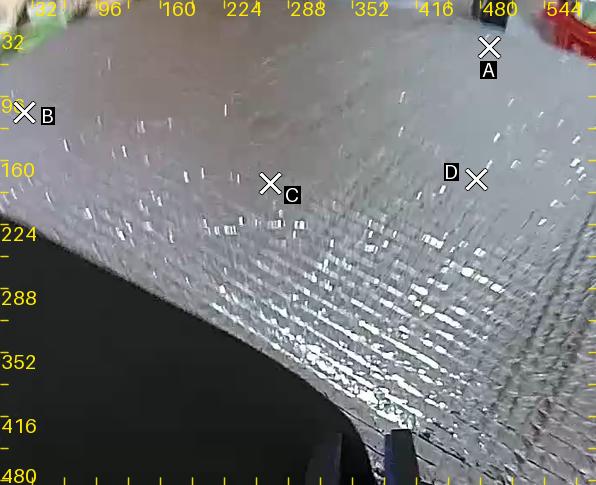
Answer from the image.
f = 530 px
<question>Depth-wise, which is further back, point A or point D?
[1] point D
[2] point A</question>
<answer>2</answer>
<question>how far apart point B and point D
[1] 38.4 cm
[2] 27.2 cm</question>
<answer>2</answer>
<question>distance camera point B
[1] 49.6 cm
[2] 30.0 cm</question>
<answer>2</answer>
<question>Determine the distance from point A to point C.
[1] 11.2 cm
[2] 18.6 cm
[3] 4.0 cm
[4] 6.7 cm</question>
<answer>2</answer>
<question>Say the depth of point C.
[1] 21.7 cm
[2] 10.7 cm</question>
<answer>1</answer>
